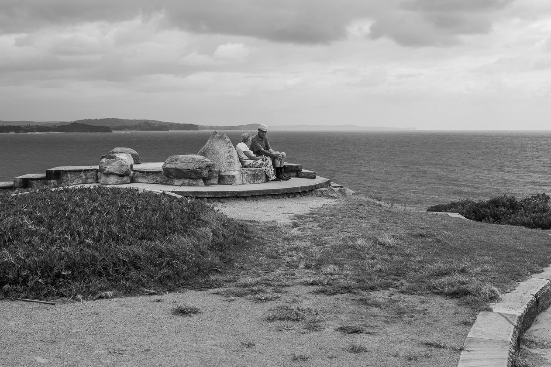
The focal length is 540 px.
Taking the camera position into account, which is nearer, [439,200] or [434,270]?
[434,270]

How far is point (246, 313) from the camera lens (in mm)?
5157

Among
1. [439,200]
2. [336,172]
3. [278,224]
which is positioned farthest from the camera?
[336,172]

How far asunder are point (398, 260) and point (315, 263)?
1.10 meters

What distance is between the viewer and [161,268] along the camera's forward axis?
21.5 feet

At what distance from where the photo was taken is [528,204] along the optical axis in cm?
1491

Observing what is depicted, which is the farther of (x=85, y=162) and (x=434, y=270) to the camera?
(x=85, y=162)

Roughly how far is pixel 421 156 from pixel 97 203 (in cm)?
6954

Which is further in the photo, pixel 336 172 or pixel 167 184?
pixel 336 172

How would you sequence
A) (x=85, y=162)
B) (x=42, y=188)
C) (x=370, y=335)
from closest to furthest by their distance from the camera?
(x=370, y=335)
(x=42, y=188)
(x=85, y=162)

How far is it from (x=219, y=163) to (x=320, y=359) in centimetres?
984

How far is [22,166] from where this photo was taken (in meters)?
61.1

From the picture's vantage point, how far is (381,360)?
157 inches

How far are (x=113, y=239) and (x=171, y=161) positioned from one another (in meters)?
6.05

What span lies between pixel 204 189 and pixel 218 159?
1407mm

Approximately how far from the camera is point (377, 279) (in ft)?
20.5

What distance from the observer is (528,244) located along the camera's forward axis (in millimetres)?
8554

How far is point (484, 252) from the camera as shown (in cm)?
764

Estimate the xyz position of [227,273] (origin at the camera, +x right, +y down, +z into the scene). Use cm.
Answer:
(-56, 107, 668)

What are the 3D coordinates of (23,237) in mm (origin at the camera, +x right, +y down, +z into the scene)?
(-3011, 638, 7019)

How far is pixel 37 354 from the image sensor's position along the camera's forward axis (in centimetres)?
425

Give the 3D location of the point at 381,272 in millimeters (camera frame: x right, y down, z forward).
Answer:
(1275, 1070, 6483)

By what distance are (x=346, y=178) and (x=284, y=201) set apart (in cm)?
3252
